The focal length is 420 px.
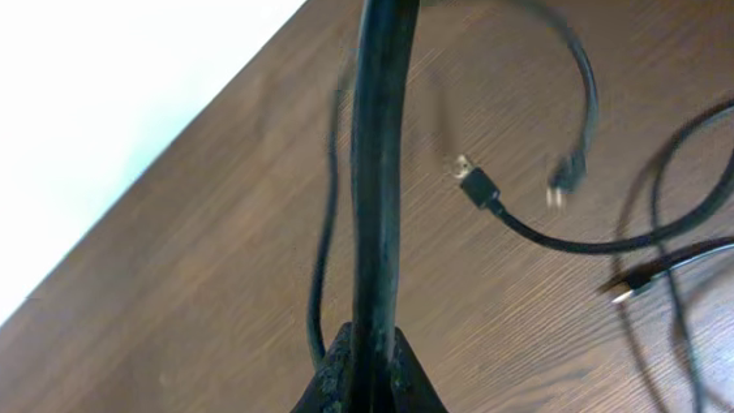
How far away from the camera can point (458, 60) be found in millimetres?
373

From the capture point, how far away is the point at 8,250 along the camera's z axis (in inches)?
17.61

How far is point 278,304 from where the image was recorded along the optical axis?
0.413 m

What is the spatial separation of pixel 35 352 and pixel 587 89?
659mm

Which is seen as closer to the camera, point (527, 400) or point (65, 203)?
point (527, 400)

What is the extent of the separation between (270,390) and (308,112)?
0.271 meters

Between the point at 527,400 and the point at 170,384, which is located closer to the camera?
the point at 527,400

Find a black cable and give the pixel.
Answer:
[380,160]

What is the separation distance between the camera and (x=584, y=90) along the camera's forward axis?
1.103ft

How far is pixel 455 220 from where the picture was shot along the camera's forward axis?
0.363 m

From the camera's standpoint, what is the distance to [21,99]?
330 millimetres

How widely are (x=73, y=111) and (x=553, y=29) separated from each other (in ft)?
1.365

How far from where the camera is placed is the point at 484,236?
35.4 centimetres

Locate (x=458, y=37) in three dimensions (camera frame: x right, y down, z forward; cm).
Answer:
(8.2, -15.2, 37.4)

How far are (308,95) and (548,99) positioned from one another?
0.730 feet

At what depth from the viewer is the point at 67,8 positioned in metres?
0.299

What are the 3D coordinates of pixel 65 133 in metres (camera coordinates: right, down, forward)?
(-0.269, -0.065, 0.379)

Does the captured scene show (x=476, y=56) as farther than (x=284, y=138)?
No
